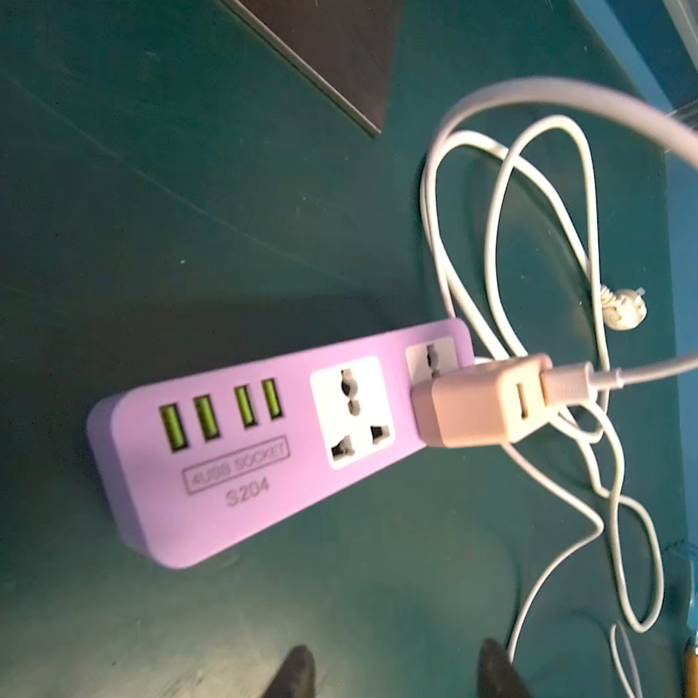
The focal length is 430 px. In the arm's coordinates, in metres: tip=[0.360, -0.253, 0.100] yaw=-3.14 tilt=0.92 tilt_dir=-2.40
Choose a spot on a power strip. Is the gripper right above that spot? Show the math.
Power strip: at (266, 447)
Spot straight below the gripper: (229, 572)
Offset right in the picture ≈ -0.002 m
Offset up in the picture ≈ 0.042 m
Picture right, in the arm's axes = (cos(yaw), sin(yaw)) = (cos(-3.14), sin(-3.14)) = (-1.000, -0.002)
Picture up, in the arm's axes = (-sin(yaw), cos(yaw)) = (0.002, -1.000)
Move = offset right · picture right + offset up · picture up = -0.002 · (-1.000, -0.002) + 0.042 · (0.002, -1.000) = (0.002, -0.042) m
New position = tip + move = (0.360, -0.253) + (0.002, -0.042) = (0.362, -0.295) m
Length of the move = √(0.002² + (-0.042)²) = 0.042 m
Lined up (within 0.02 m)? 0.042 ≥ 0.02, so no
